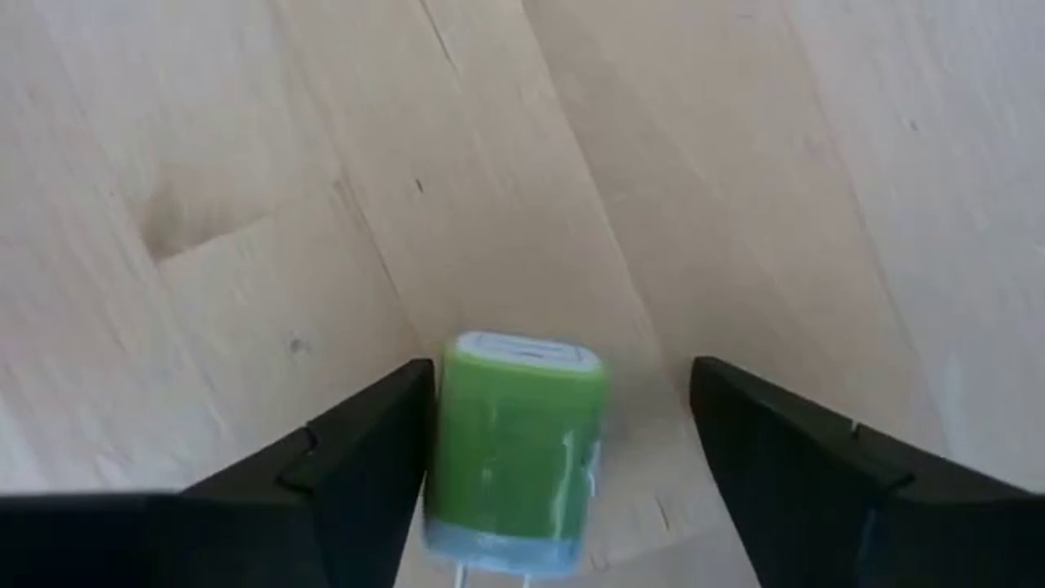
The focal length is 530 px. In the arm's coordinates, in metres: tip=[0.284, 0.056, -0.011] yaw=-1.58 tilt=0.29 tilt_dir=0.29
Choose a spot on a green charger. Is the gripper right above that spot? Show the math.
Green charger: pixel (510, 487)
Where the gripper would land: (571, 381)
Gap right in the picture ~ -0.010 m
Gap up in the picture ~ -0.011 m
Picture right, in the arm's axes = (cos(yaw), sin(yaw)) = (cos(-1.58), sin(-1.58)) = (-0.009, -1.000)
Picture up, in the arm's axes = (-sin(yaw), cos(yaw)) = (1.000, -0.009)
Move = gap right * picture right + gap up * picture up = -0.010 * (-0.009, -1.000) + (-0.011) * (1.000, -0.009) = (-0.011, 0.010) m
New position = tip + move = (0.284, 0.056) + (-0.011, 0.010) = (0.273, 0.066) m
Length of the move = sqrt((-0.011)**2 + 0.010**2) = 0.015 m
Lined up (within 0.02 m)? 0.015 < 0.02, so yes
